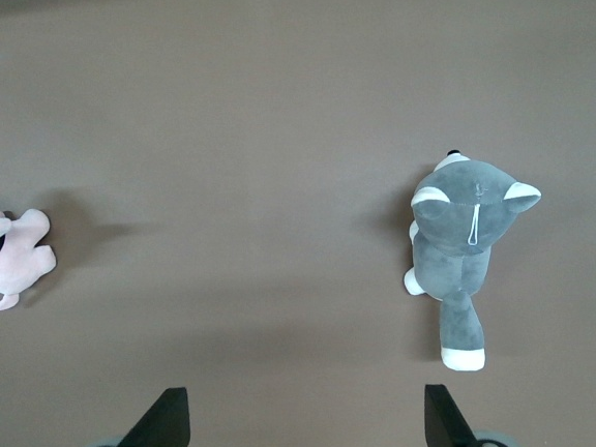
Calculate the gripper-frame translation, excluding approach, that aligns the gripper with the toy at 466,205.
(A) left: 6 inches, then down: 3 inches
(B) right: 6 inches, then down: 3 inches
(C) left: 6 inches, then up: 3 inches
(D) right: 6 inches, then up: 3 inches
-> (D) right: 6 inches, then up: 3 inches
Camera distance of the toy at 466,205?
(A) 8 inches
(B) 17 inches
(C) 4 inches
-> (B) 17 inches
